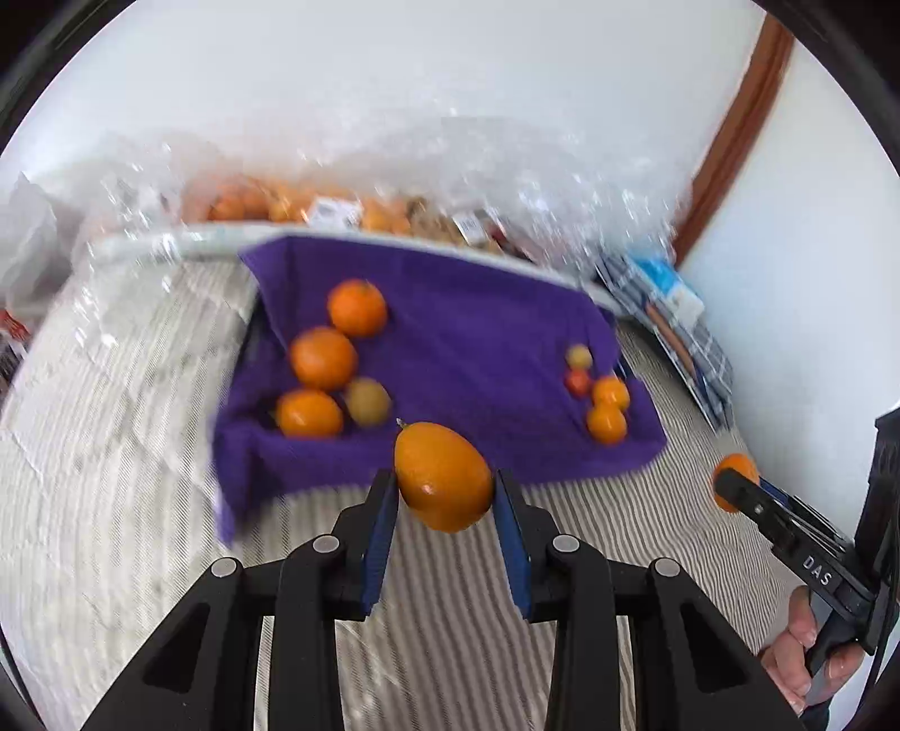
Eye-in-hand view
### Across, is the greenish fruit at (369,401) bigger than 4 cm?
no

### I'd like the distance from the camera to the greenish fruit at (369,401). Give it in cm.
It's 20.0 cm away.

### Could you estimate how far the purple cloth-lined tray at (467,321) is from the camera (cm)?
The depth is 30.2 cm.

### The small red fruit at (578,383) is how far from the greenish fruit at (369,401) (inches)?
Somewhere around 7.0 in.

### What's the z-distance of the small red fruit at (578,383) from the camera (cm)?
27.9 cm from the camera.

